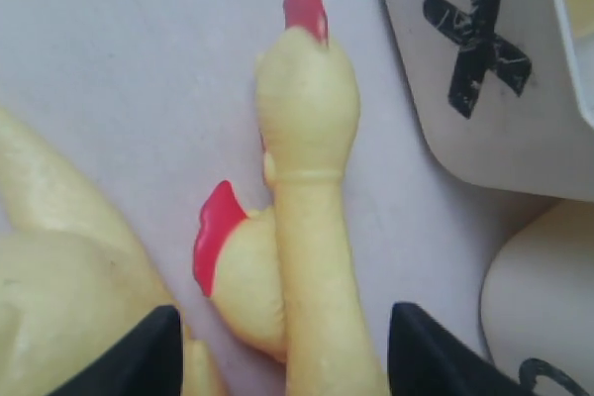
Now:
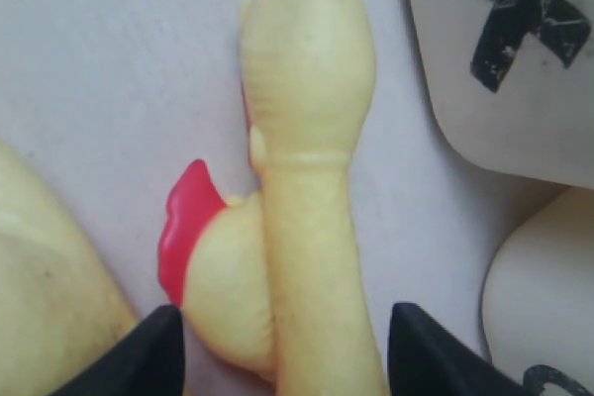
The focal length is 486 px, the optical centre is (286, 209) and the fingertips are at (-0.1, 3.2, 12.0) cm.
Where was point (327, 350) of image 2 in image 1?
[324, 326]
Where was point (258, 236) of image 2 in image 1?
[272, 239]
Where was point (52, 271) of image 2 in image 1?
[116, 262]
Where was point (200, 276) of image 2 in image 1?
[225, 272]
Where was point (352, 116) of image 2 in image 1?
[341, 141]
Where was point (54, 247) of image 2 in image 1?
[116, 247]
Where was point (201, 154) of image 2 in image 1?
[227, 176]
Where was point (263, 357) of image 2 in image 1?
[277, 338]
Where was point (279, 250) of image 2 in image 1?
[287, 249]
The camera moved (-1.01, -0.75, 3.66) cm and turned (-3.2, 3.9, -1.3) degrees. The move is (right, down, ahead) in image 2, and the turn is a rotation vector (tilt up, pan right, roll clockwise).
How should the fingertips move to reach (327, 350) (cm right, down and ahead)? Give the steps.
Match in image 1: (324, 326)
Lens distortion: small
With the camera's turn undone = (324, 326) rotated by (3.2, -3.9, 1.3) degrees = (288, 298)
Shift in y = 298 - 350 = -52 px
Pixels from centre = 298 - 209 = 89 px
Depth = (focal length * move down - pixels from centre * move ahead) / shift = (486 * (-0.75) - 89 * 3.66) / (-52) = (-364.5 - 325.74) / (-52) = -690.24 / (-52) = 13.3 cm
Right of the camera = (x - centre x) * depth / focal length = (327 - 286) * 13.3 / 486 = 1.1 cm
Down from the camera = (y - centre y) * depth / focal length = (350 - 209) * 13.3 / 486 = 3.9 cm
From the fingertips = (right, down, depth) - fingertips = (1.1, 3.9, 13.3) - (-0.1, 3.2, 12.0) = (1.2, 0.7, 1.3) cm
Between the fingers? maybe
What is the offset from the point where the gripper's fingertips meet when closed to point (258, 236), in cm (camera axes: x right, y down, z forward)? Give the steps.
Match in image 1: (272, 239)
Lens distortion: small
With the camera's turn undone = (272, 239) rotated by (3.2, -3.9, 1.3) degrees = (238, 211)
Shift in y = 211 - 236 = -25 px
Pixels from centre = 211 - 209 = 2 px
Depth = (focal length * move down - pixels from centre * move ahead) / shift = (486 * (-0.75) - 2 * 3.66) / (-25) = (-364.5 - 7.32) / (-25) = -371.82 / (-25) = 14.9 cm
Right of the camera = (x - centre x) * depth / focal length = (258 - 286) * 14.9 / 486 = -0.9 cm
Down from the camera = (y - centre y) * depth / focal length = (236 - 209) * 14.9 / 486 = 0.8 cm
From the fingertips = (right, down, depth) - fingertips = (-0.9, 0.8, 14.9) - (-0.1, 3.2, 12.0) = (-0.8, -2.4, 2.9) cm
Between the fingers? no
